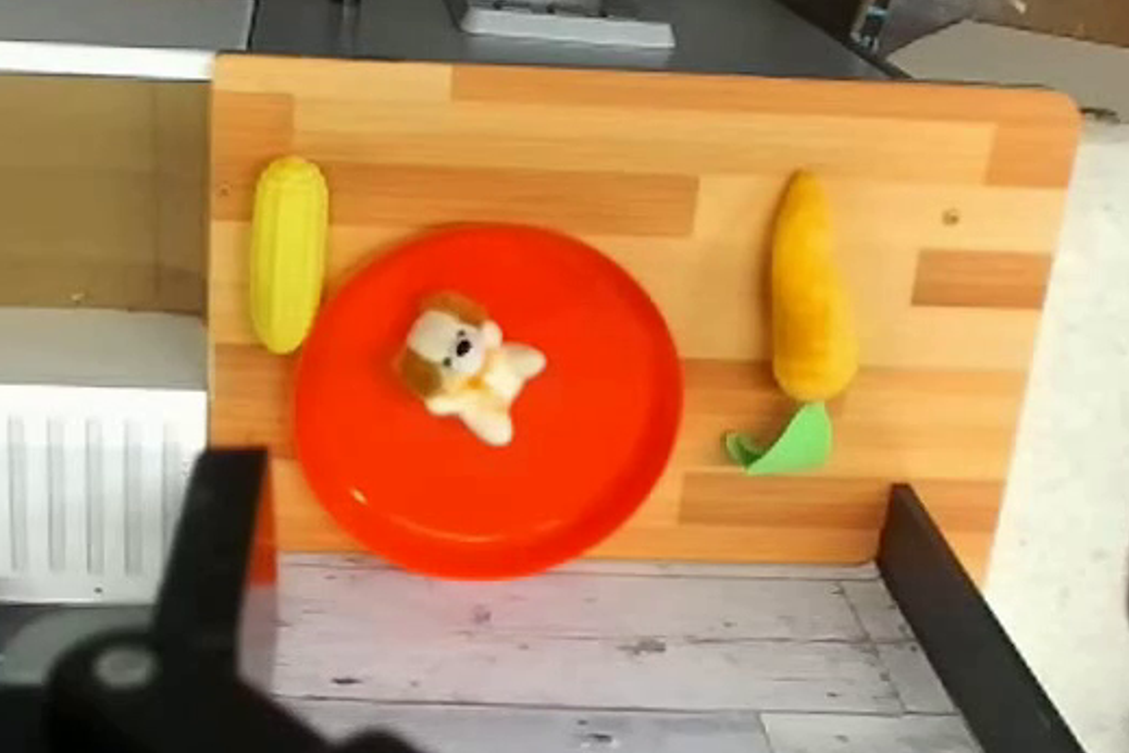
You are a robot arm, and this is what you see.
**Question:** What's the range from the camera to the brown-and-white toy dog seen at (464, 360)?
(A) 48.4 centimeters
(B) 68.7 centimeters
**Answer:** B

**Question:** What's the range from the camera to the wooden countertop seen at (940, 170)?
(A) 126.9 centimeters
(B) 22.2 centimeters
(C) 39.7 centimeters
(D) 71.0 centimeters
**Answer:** D

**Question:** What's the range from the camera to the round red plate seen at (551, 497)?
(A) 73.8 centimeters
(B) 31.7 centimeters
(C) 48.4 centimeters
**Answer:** A

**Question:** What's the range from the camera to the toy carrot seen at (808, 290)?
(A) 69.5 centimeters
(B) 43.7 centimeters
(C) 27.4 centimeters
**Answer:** A

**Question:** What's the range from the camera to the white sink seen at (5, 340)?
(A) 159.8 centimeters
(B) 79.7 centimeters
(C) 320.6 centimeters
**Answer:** B

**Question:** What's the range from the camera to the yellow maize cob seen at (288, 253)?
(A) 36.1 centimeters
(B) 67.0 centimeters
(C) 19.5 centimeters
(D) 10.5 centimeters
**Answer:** B

